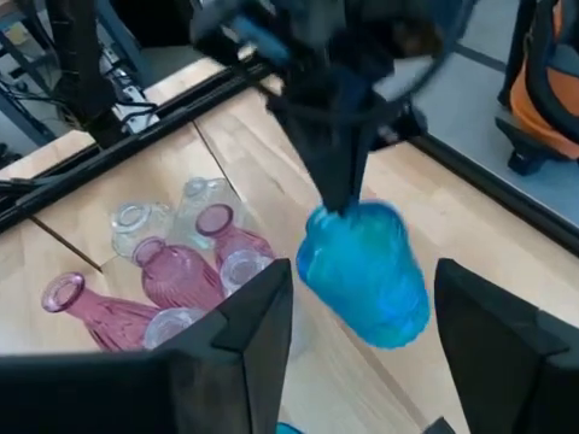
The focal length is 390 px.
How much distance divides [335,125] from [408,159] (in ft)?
1.170

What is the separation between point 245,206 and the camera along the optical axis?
58.5 centimetres

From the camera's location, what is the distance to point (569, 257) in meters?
0.401

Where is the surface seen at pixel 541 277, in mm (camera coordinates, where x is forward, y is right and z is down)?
(399, 272, 66)

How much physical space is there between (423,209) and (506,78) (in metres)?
1.446

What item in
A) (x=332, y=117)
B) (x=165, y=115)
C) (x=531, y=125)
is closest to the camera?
(x=332, y=117)

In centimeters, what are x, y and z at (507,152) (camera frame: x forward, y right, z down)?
(150.0, 88.0, -26.1)

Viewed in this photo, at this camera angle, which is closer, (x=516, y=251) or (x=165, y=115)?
(x=516, y=251)

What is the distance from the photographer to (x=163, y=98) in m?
0.815

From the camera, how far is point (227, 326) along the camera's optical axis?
0.230ft

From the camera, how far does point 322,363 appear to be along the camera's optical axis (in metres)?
0.380

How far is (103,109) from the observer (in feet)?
2.190

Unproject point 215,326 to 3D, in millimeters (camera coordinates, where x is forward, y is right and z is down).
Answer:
(70, -13, 19)

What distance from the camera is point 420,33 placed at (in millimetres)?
225

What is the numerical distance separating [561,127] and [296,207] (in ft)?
2.986

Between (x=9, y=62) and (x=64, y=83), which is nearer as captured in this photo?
(x=64, y=83)

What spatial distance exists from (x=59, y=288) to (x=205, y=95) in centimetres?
53.3

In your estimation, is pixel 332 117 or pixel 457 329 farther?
pixel 332 117

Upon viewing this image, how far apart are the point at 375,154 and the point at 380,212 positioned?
370mm

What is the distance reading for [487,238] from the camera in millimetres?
443

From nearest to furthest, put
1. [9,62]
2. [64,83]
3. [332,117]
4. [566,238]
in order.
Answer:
[332,117] < [566,238] < [64,83] < [9,62]

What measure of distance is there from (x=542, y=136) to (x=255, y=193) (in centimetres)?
121.1

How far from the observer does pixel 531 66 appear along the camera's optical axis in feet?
3.625
